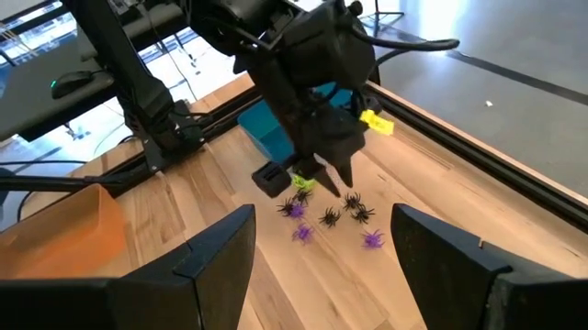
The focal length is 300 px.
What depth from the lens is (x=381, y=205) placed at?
16.76 inches

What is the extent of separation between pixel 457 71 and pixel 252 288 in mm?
2029

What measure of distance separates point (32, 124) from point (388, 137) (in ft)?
3.08

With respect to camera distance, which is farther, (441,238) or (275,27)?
(275,27)

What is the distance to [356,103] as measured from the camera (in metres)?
0.35

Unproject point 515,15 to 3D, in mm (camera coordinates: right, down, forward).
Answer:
(1575, -1094, 2153)

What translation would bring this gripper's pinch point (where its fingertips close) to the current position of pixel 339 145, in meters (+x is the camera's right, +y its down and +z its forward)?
(0.031, -0.039, 0.207)

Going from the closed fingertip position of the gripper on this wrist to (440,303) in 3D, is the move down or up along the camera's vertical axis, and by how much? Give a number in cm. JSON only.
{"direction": "down", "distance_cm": 1.7}

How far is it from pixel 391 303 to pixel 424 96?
1.75 metres

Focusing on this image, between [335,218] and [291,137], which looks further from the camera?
[335,218]

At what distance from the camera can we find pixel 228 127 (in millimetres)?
644

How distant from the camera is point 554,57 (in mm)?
1773

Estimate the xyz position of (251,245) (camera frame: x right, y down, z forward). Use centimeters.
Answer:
(-1.6, 2.6, 9.6)

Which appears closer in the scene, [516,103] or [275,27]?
[275,27]

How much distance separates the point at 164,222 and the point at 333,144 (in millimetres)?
356

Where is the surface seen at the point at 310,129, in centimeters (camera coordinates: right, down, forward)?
(1.2, -3.9, 33.1)

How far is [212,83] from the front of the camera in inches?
100.92

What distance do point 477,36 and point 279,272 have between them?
94.30 inches

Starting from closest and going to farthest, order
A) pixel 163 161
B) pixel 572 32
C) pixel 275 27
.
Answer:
pixel 275 27, pixel 163 161, pixel 572 32

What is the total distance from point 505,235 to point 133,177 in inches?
24.88

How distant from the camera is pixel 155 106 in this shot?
52.7 centimetres

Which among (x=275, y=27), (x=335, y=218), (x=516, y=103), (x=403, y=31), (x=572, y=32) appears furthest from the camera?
(x=403, y=31)

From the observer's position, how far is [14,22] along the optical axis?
7.509 ft

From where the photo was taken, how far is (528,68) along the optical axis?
177.3 centimetres

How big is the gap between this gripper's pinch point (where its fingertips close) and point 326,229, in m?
0.32

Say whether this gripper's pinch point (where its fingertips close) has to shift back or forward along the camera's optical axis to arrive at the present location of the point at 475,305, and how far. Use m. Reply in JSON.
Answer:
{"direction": "back", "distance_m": 0.046}

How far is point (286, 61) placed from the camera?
293 millimetres
